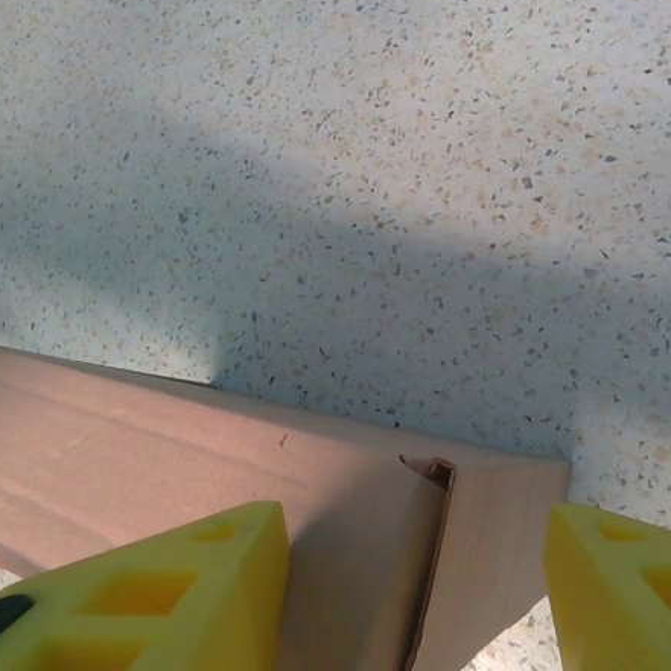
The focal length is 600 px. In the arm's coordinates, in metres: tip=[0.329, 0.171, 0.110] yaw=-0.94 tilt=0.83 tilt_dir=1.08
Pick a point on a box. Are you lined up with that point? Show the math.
Box: pixel (55, 461)
Going straight down, the gripper lands at: (415, 533)
Error right in the image ~ -0.087 m
Error up in the image ~ 0.011 m
Image right, in the arm's axes = (cos(yaw), sin(yaw)) = (cos(-0.94), sin(-0.94)) = (0.590, -0.808)
Image up, in the arm's axes = (-sin(yaw), cos(yaw)) = (0.808, 0.590)
Move = error right * image right + error up * image up = -0.087 * (0.590, -0.808) + 0.011 * (0.808, 0.590) = (-0.042, 0.077) m
New position = tip + move = (0.329, 0.171) + (-0.042, 0.077) = (0.287, 0.248) m
Length of the move = sqrt((-0.042)**2 + 0.077**2) = 0.088 m
Lined up (within 0.02 m)? 0.088 >= 0.02, so no
